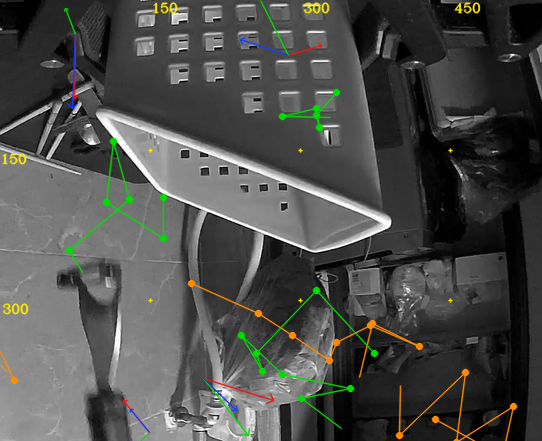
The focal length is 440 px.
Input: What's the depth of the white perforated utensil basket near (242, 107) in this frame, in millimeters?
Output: 109 millimeters
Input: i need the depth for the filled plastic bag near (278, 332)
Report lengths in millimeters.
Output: 769 millimeters
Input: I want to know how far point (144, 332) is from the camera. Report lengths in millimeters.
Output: 785 millimeters
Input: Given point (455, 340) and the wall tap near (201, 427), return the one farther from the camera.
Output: point (455, 340)
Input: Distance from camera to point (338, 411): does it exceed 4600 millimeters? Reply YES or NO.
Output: NO
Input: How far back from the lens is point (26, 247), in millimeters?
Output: 546 millimeters
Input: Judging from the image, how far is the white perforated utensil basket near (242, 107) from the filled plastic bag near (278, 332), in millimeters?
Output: 698 millimeters
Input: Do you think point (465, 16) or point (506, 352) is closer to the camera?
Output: point (465, 16)
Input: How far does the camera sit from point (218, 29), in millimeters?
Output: 110 millimeters
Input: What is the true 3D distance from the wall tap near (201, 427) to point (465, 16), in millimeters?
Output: 857 millimeters
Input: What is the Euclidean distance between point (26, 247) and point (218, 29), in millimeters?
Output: 549 millimeters
